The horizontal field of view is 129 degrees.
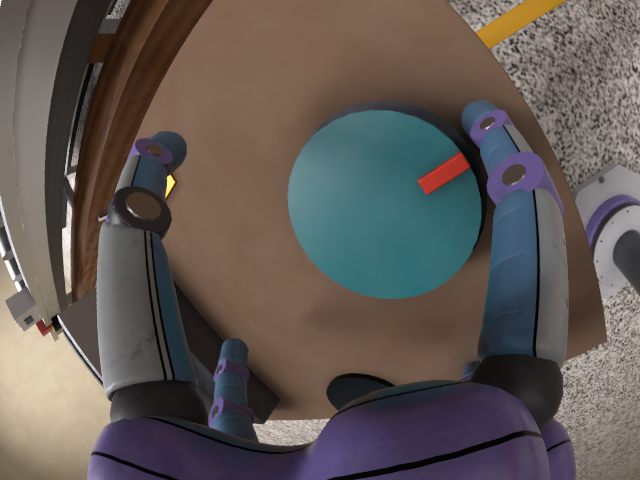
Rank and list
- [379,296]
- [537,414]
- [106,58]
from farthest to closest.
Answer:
[106,58] > [379,296] > [537,414]

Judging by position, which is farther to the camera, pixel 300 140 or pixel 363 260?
pixel 300 140

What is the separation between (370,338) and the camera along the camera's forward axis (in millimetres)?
226

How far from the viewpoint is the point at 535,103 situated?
0.654 meters

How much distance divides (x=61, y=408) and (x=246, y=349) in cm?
570.6

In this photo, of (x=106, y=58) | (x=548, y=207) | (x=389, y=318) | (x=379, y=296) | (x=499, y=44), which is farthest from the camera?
(x=499, y=44)

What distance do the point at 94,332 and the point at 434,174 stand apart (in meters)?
0.387

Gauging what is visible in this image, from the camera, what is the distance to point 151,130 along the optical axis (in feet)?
0.750

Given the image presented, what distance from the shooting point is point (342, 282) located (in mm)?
162

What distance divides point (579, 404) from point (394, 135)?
1.997m

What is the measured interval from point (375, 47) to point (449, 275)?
132mm

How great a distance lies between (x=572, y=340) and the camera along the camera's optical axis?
0.151 m

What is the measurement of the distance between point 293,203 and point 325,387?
8.84 inches

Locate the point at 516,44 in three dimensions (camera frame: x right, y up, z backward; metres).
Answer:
(0.622, 0.619, -0.595)

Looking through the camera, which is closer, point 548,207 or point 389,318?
point 548,207

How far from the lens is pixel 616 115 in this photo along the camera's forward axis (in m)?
0.513

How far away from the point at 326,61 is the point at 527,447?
0.185m

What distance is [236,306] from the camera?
0.280 metres

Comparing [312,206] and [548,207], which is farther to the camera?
[312,206]

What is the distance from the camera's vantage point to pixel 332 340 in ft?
0.804

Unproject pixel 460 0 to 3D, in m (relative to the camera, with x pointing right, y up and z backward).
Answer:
(0.450, 0.767, -0.602)

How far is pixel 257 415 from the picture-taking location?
30.0 centimetres

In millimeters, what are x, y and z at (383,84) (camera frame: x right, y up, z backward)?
(36, 89, -143)
